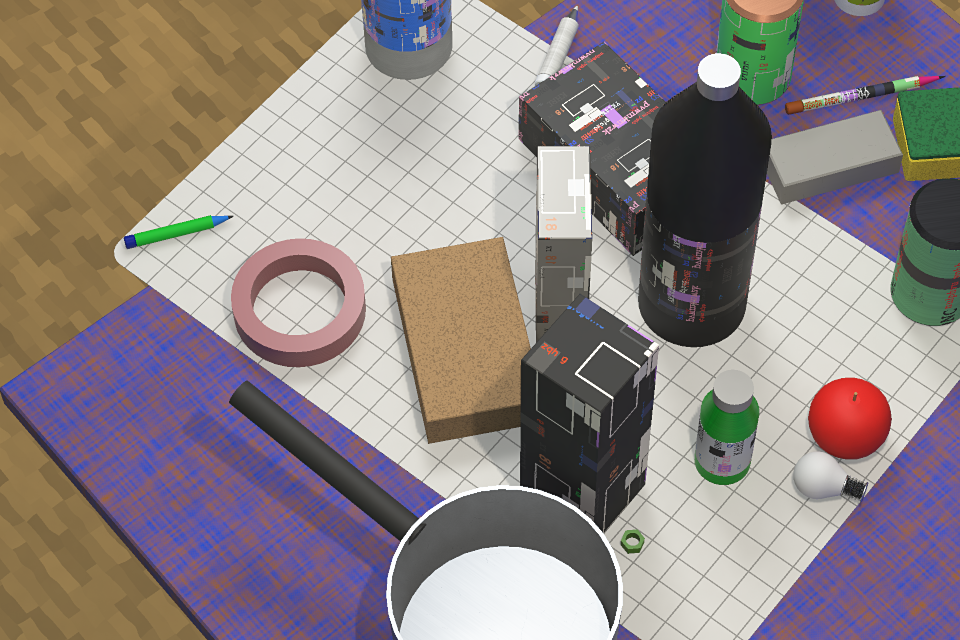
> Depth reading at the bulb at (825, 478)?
6.3 ft
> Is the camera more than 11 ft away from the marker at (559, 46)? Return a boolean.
false
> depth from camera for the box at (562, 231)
6.1 ft
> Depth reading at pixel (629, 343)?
5.8 ft
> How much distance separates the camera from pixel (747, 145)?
5.9 ft
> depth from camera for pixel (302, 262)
6.7 ft
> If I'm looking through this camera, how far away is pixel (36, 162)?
9.9 ft
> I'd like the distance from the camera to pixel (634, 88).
6.8 ft
